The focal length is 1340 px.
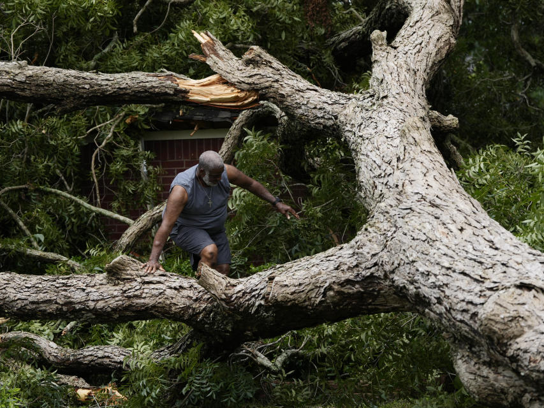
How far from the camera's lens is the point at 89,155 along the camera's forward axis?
19.2 meters

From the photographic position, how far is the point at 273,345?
1173 centimetres

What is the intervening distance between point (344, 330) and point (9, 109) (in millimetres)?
8037

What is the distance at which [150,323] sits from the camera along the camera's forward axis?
12.5 meters

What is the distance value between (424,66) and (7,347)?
14.4ft

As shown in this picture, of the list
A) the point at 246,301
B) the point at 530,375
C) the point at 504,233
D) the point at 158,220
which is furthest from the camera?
the point at 158,220

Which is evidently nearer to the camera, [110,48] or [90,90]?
[90,90]

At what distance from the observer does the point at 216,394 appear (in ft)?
31.9

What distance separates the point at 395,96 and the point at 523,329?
17.8 feet

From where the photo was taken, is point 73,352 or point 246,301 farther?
point 73,352

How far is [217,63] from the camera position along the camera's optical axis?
470 inches

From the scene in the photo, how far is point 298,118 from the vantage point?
39.3 ft

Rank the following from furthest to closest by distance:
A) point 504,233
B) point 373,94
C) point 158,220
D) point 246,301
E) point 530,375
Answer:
point 158,220 → point 373,94 → point 246,301 → point 504,233 → point 530,375

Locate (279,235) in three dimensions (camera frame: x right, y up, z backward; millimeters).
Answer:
(82, -336, -14236)

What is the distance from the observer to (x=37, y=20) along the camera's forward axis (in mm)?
16506

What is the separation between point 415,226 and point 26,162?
10.8 metres

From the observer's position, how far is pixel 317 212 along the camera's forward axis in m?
13.6

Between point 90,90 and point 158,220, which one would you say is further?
point 158,220

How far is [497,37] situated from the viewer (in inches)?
817

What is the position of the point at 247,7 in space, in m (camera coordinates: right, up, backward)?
(-0.31, 2.55, -17.31)

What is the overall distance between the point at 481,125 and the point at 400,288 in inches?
523

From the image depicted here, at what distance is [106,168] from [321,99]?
777cm

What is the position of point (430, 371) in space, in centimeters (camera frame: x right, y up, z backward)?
(105, -110, -881)
